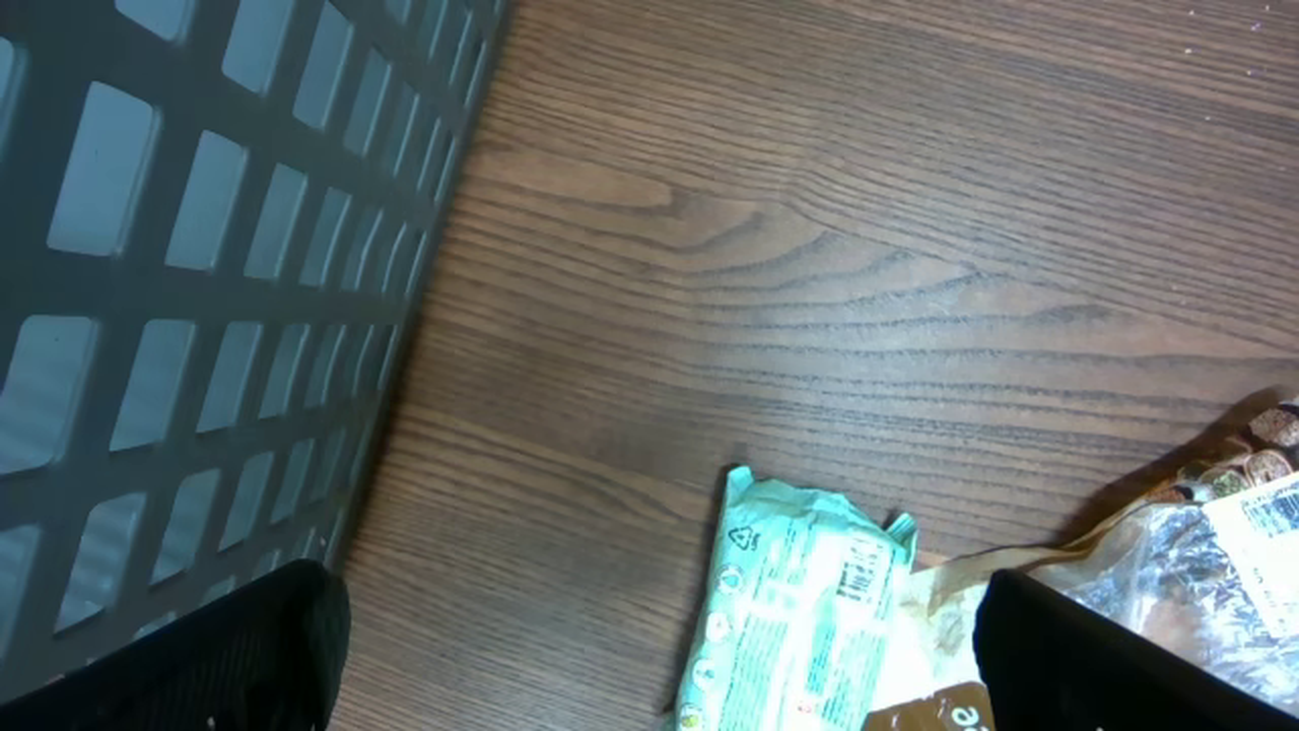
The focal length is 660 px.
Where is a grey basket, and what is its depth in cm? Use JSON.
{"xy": [236, 133], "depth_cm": 13.0}
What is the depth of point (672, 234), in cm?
28.1
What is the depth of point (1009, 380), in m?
0.273
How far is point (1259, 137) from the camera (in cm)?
26.4
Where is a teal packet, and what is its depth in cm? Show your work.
Pixel: (808, 569)
Edges: (708, 598), (885, 641)
Apparent size = √((885 - 708)² + (641 - 598)²) = 182 px
Actual size ≈ 7.1 cm
Depth = focal length × actual size / apparent size = 660 × 7.1 / 182 = 25.7 cm
